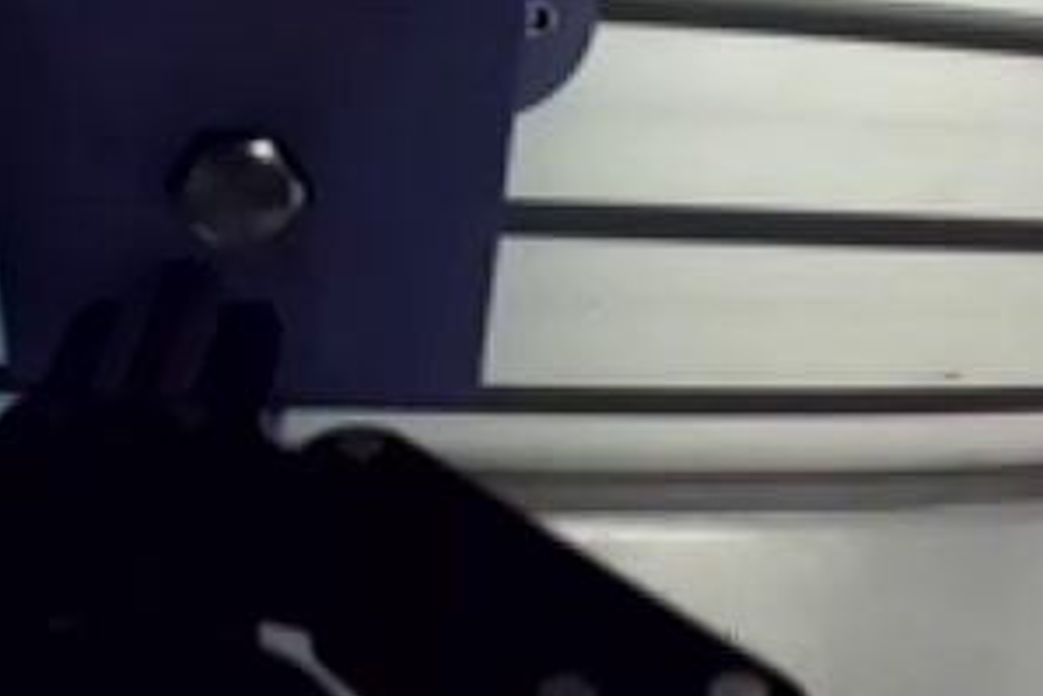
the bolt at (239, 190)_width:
0.018 m
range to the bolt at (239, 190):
0.184 m
